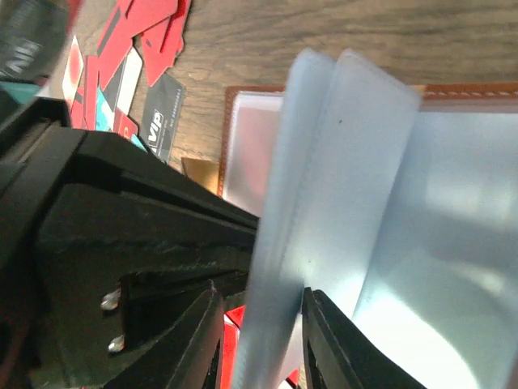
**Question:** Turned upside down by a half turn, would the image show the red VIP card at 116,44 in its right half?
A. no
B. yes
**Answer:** B.

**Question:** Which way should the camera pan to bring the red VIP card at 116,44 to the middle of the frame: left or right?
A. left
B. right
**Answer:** A.

